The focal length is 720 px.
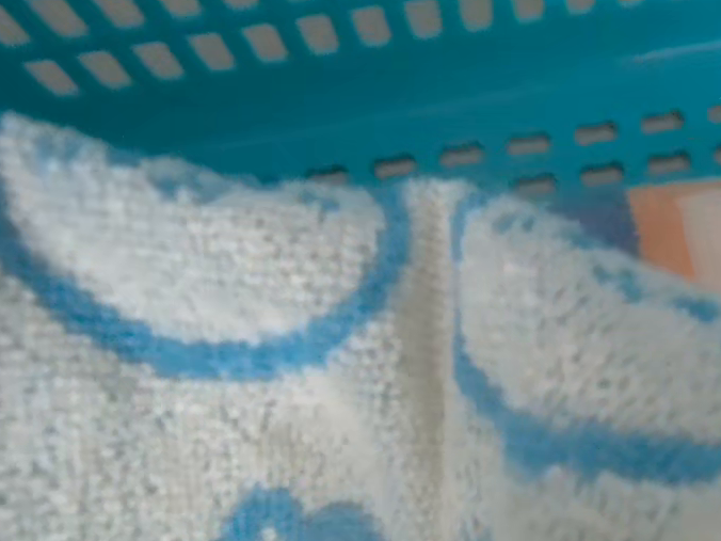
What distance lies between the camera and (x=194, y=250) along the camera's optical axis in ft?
0.297

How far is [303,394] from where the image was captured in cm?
8.9

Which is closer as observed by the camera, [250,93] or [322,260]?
[322,260]

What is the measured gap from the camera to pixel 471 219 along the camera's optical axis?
8.6cm

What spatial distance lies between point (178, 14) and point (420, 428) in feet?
0.362

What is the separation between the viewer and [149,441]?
3.48 inches

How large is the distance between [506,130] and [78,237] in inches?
4.09

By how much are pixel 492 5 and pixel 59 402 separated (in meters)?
0.113

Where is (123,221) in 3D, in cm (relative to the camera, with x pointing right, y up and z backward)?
(-2.4, 0.4, -9.0)

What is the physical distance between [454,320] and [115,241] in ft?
0.122

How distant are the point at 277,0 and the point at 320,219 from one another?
8.5cm

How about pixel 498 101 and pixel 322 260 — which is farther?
pixel 498 101

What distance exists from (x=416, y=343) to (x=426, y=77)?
9.7 cm

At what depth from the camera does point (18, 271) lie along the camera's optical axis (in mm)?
89

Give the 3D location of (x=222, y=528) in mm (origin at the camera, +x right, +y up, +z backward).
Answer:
(-15, -28, -87)

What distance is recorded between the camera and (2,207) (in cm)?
9.0

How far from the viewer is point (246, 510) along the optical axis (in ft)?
0.286

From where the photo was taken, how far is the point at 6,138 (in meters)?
0.092

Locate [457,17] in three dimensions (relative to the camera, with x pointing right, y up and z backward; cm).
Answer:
(2.2, 4.9, -16.1)

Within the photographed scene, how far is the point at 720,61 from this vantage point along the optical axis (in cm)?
15.8

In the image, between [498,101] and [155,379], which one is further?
[498,101]
